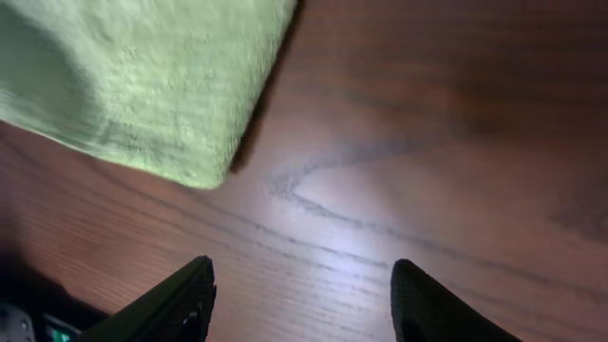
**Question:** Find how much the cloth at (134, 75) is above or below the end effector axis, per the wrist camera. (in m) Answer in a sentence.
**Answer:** That's 0.044 metres up, gripper frame.

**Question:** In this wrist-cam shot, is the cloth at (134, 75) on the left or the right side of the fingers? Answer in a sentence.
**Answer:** That's left.

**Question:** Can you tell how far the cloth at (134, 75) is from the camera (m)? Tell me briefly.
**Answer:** Maybe 0.197 metres.

